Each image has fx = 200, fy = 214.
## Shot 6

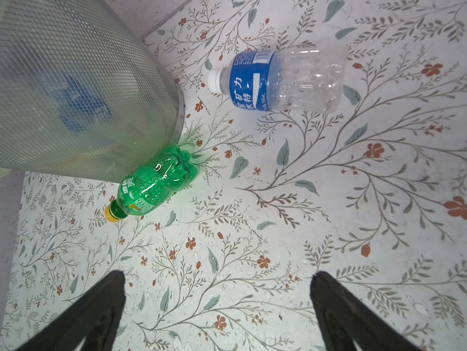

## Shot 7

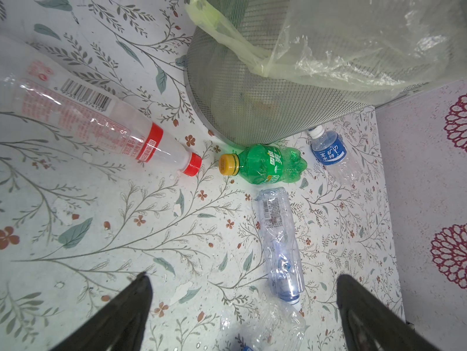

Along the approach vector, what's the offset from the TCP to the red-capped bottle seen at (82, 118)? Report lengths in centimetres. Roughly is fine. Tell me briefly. Estimated 12 cm.
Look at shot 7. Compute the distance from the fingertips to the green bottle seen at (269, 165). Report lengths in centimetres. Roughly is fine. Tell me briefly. 22 cm from the fingertips.
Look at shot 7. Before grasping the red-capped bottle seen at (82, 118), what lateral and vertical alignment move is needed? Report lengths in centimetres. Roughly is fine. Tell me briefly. Roughly 15 cm to the left and 5 cm up.
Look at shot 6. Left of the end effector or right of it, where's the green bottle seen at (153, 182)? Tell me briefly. For the green bottle seen at (153, 182), it's left.
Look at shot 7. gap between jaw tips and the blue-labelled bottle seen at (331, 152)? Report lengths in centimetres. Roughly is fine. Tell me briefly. 40 cm in a straight line.
